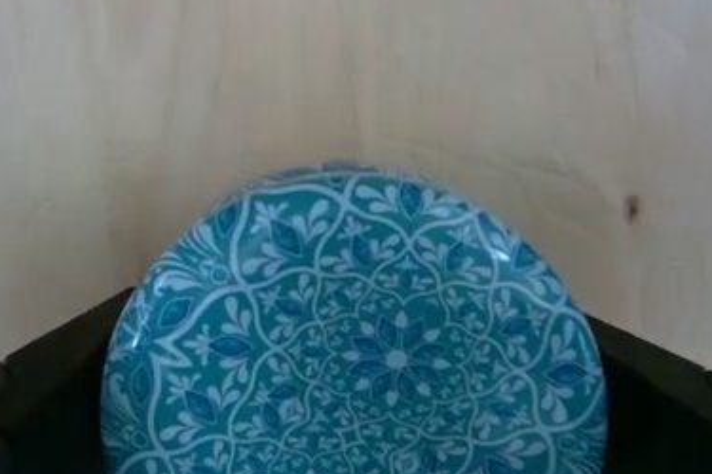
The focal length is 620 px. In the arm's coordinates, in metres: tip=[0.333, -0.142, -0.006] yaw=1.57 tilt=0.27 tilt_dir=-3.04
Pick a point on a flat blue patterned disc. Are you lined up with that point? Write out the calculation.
Flat blue patterned disc: at (354, 357)
Where the gripper would land: (330, 316)
Offset right in the picture ≈ 0.000 m
Offset up in the picture ≈ 0.005 m (measured parallel to the ground, though from here the point appears below the landing spot)
Picture right, in the arm's axes = (cos(yaw), sin(yaw)) = (cos(1.57), sin(1.57)) = (0.001, 1.000)
Picture up, in the arm's axes = (-sin(yaw), cos(yaw)) = (-1.000, 0.001)
Move = offset right * picture right + offset up * picture up = 0.000 * (0.001, 1.000) + 0.005 * (-1.000, 0.001) = (-0.005, 0.000) m
Target = tip + move = (0.333, -0.142) + (-0.005, 0.000) = (0.328, -0.142) m
Length of the move = sqrt((-0.005)^2 + 0.000^2) = 0.005 m
Lined up (within 0.02 m)? 0.005 < 0.02, so yes
